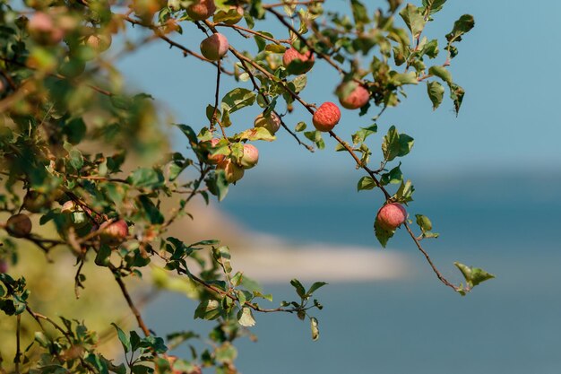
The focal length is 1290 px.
length (the thin twig seen at (x=428, y=259))	0.5 feet
camera-nearest of the small unripe apple seen at (x=352, y=95) and the thin twig seen at (x=428, y=259)	the small unripe apple
